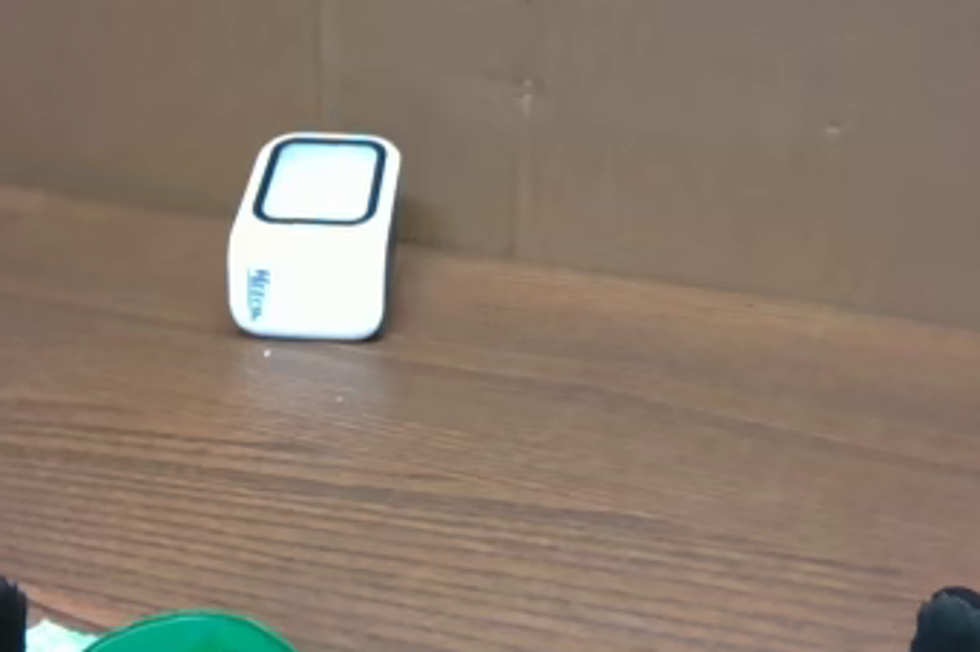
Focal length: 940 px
(1) Was the camera aimed too far right to have the scanner centred?
(a) yes
(b) no
Solution: a
(2) Does dragging the scanner leftward take it away from the middle of the image?
(a) no
(b) yes
Solution: b
